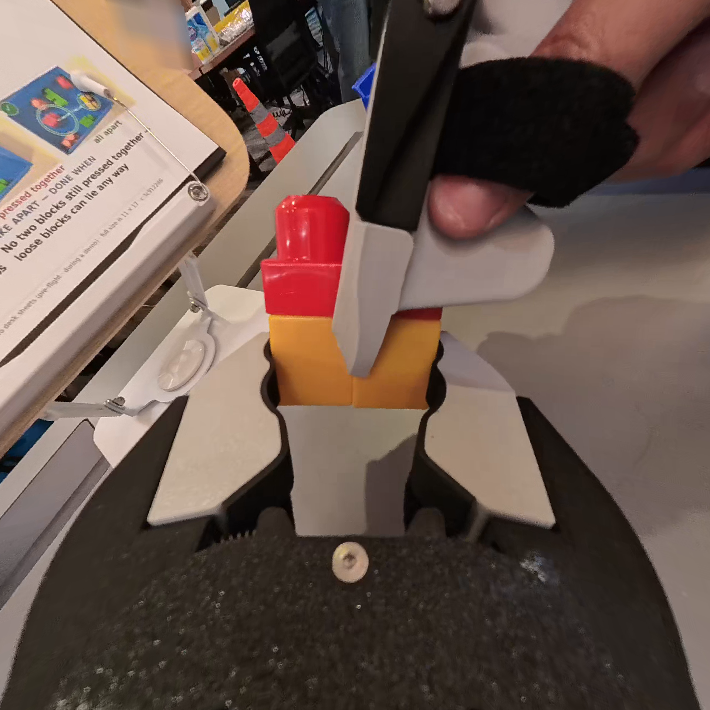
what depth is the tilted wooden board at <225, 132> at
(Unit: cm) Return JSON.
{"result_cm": 22.6}
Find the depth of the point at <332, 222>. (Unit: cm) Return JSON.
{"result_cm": 10.0}
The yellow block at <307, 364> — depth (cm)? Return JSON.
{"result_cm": 11.4}
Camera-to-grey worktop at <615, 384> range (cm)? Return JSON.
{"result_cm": 15.8}
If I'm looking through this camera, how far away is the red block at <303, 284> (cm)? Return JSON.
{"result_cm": 10.3}
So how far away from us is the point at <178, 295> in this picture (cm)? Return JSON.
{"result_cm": 44.1}
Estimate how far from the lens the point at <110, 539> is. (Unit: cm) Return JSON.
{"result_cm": 5.6}
